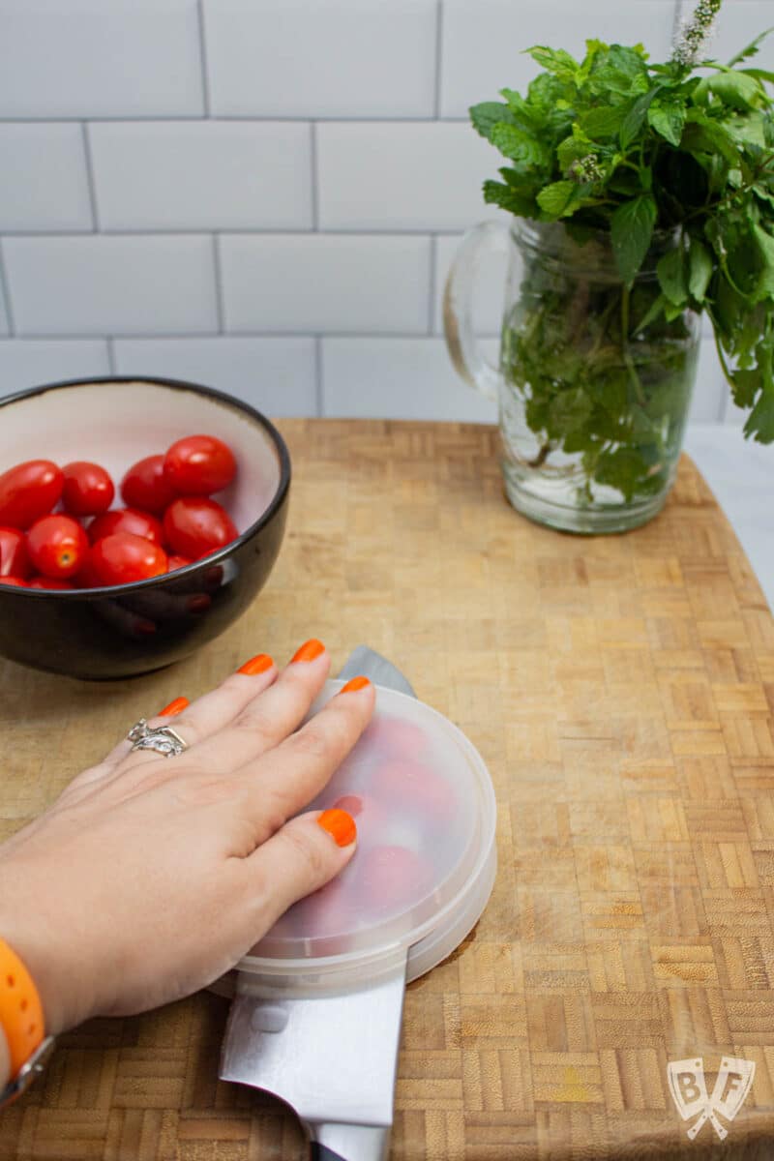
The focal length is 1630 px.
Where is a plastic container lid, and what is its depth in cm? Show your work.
Location: (391, 858)
Endpoints: (329, 988), (454, 726)
Size in pixels = √((454 - 329)² + (988 - 726)²) = 290 px
Physical size ≈ 10.0 cm
Depth = focal length × physical size / size in pixels = 1630 × 10.0 / 290 = 56.2 cm
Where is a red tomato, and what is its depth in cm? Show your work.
Location: (414, 790)
Endpoints: (373, 772), (455, 809)
Size in pixels = √((455 - 373)² + (809 - 772)²) = 90 px
Physical size ≈ 3.2 cm
Depth = focal length × physical size / size in pixels = 1630 × 3.2 / 90 = 58.0 cm
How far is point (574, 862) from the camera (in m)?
0.586
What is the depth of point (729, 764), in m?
0.623
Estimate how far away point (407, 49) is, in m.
0.805
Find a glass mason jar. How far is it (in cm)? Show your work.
Location: (578, 373)
Endpoints: (529, 221), (624, 529)
Size in pixels = √((624 - 529)² + (529 - 221)²) = 322 px
Physical size ≈ 13.6 cm
Depth = focal length × physical size / size in pixels = 1630 × 13.6 / 322 = 68.8 cm
